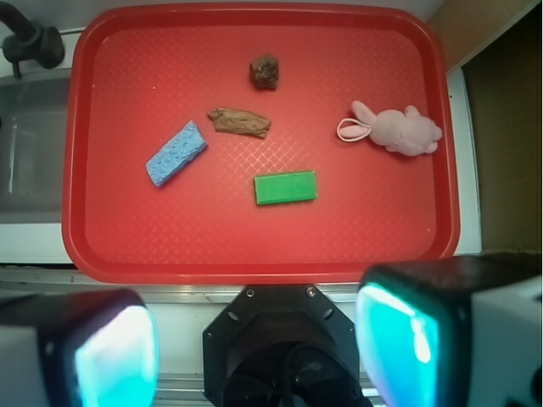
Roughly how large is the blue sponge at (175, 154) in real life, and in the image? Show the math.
Physical size ≈ 6.9 cm
Opposite edges: (150, 178), (200, 132)
Size in pixels = sqrt((200 - 150)^2 + (178 - 132)^2) = 68 px
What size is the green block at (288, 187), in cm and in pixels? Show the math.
Physical size ≈ 6.3 cm
Opposite edges: (254, 191), (315, 184)
Size in pixels = sqrt((315 - 254)^2 + (191 - 184)^2) = 61 px
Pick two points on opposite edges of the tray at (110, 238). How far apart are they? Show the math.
Physical size ≈ 41.1 cm
Opposite edges: (65, 144), (453, 144)
Size in pixels = 453 - 65 = 388 px
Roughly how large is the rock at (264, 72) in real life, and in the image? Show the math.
Physical size ≈ 3.4 cm
Opposite edges: (264, 54), (264, 89)
Size in pixels = 89 - 54 = 35 px
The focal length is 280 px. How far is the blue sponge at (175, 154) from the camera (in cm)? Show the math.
Depth = focal length * physical size / size in pixels = 280 * 6.9 / 68 = 28.4 cm
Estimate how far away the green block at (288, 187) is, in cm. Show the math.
Depth = focal length * physical size / size in pixels = 280 * 6.3 / 61 = 28.9 cm
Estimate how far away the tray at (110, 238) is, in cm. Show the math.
Depth = focal length * physical size / size in pixels = 280 * 41.1 / 388 = 29.7 cm
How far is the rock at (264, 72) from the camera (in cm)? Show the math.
Depth = focal length * physical size / size in pixels = 280 * 3.4 / 35 = 27.2 cm
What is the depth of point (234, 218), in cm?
29.2
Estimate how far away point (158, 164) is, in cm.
28.4
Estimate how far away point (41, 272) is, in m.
0.29
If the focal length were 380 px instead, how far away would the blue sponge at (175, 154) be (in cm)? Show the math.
Depth = focal length * physical size / size in pixels = 380 * 6.9 / 68 = 38.6 cm
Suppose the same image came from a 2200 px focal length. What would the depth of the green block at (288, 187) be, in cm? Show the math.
Depth = focal length * physical size / size in pixels = 2200 * 6.3 / 61 = 227.2 cm
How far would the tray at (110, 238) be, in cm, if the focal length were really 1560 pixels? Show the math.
Depth = focal length * physical size / size in pixels = 1560 * 41.1 / 388 = 165.2 cm
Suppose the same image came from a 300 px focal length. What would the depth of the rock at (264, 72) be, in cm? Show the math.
Depth = focal length * physical size / size in pixels = 300 * 3.4 / 35 = 29.1 cm
